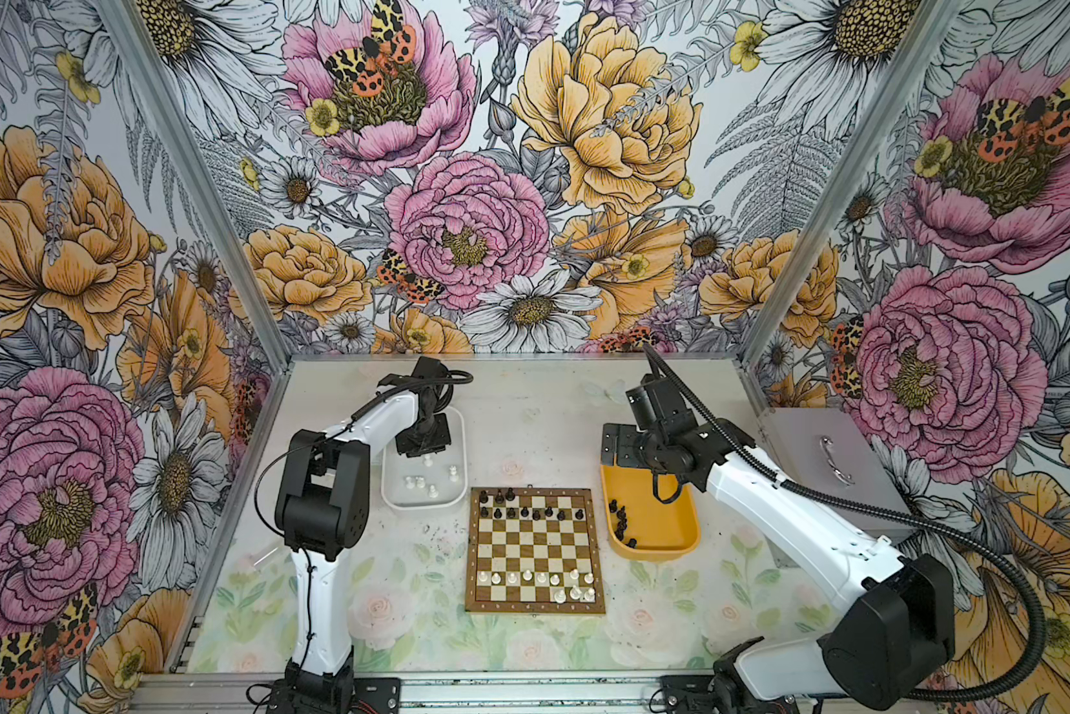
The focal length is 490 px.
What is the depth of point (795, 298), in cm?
110.6
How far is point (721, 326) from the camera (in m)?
1.231
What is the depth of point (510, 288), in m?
1.137
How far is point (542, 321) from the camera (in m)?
1.210
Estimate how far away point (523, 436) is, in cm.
109.8
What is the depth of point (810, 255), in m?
1.038
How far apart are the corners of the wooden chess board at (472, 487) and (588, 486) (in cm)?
23.2
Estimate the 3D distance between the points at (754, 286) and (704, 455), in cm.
75.9
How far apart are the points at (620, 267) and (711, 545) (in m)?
0.611
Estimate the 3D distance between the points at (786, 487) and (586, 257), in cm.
70.4
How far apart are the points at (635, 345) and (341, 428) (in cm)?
89.0
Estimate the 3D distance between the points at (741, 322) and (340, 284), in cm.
97.6
